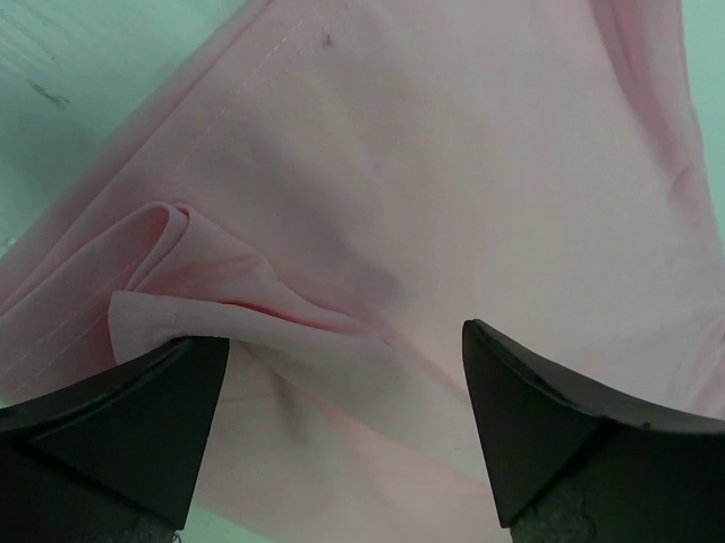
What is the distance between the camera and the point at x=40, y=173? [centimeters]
11.7
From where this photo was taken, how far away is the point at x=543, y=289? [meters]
0.231
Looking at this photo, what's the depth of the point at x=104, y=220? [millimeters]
127
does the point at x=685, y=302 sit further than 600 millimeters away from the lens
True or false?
False.
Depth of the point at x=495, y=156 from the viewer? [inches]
7.5
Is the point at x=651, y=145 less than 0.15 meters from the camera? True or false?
False.
